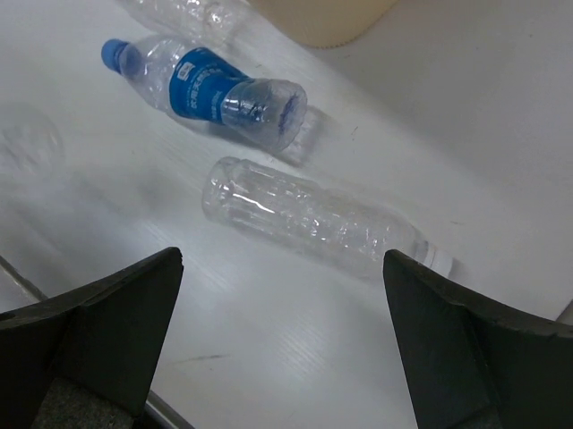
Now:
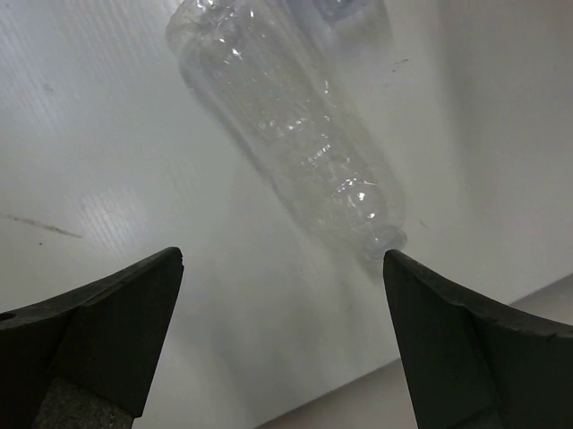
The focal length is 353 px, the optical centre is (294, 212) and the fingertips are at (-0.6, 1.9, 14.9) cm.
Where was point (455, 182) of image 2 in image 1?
[458, 176]
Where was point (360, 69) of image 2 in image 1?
[328, 153]
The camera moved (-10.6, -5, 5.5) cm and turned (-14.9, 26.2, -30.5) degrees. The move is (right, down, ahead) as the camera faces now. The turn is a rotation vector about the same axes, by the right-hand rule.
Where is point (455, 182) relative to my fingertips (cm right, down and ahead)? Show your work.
Match in image 1: (458, 176)
Lens distortion: small
Without the rotation = (458, 176) rotated by (14.9, -26.2, 30.5) degrees = (314, 134)
Shift in x = 314 - 455 = -141 px
Pixels from centre = 314 - 294 = 20 px
Depth = (focal length * move right - pixels from centre * move ahead) / shift = (353 * (-10.6) - 20 * 5.5) / (-141) = (-3741.8 - 110) / (-141) = -3851.8 / (-141) = 27.3 cm
Right of the camera = (x - centre x) * depth / focal length = (455 - 294) * 27.3 / 353 = 12.5 cm
Down from the camera = (y - centre y) * depth / focal length = (182 - 212) * 27.3 / 353 = -2.3 cm
Offset = (right, down, depth) - fingertips = (12.5, -2.3, 27.3) - (-0.6, 1.9, 14.9) = (13.1, -4.2, 12.4) cm
Would the fingertips close on that exact spot? no
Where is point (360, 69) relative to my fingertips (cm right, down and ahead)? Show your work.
Match in image 1: (328, 153)
Lens distortion: small
Without the rotation = (328, 153) rotated by (14.9, -26.2, 30.5) degrees = (221, 34)
Shift in x = 221 - 360 = -139 px
Pixels from centre = 221 - 294 = -73 px
Depth = (focal length * move right - pixels from centre * move ahead) / shift = (353 * (-10.6) - (-73) * 5.5) / (-139) = (-3741.8 - (-401.5)) / (-139) = -3340.3 / (-139) = 24.0 cm
Right of the camera = (x - centre x) * depth / focal length = (360 - 294) * 24.0 / 353 = 4.5 cm
Down from the camera = (y - centre y) * depth / focal length = (69 - 212) * 24.0 / 353 = -9.7 cm
Offset = (right, down, depth) - fingertips = (4.5, -9.7, 24.0) - (-0.6, 1.9, 14.9) = (5.1, -11.6, 9.1) cm
Would the fingertips close on that exact spot? no
